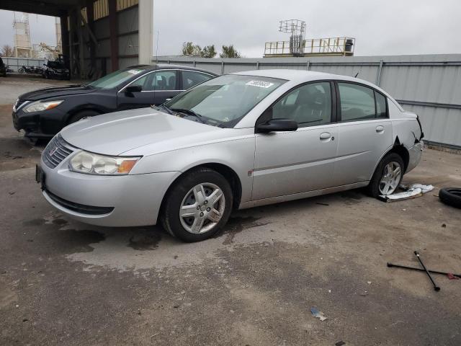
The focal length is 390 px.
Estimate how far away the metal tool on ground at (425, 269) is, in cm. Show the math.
Endpoints: (414, 251), (438, 291)
Actual span ≈ 40.8 cm
Span in pixels = √((438 - 414)² + (291 - 251)²) = 47 px
Distance from the camera = focal length · actual span / span in pixels = 390 · 40.8 / 47 = 338.6 cm
